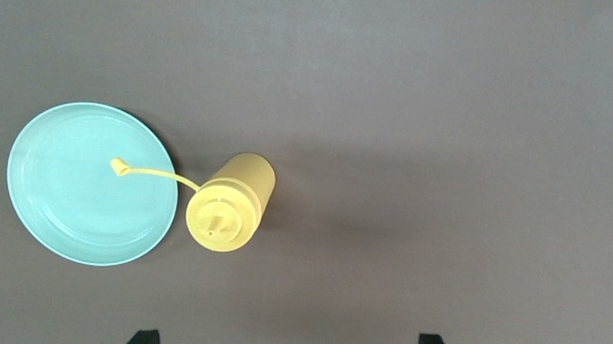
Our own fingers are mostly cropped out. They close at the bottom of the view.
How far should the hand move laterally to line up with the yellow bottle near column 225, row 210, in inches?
2.7in left, more or less.
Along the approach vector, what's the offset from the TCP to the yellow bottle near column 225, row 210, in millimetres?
Roughly 211mm ahead of the tips.
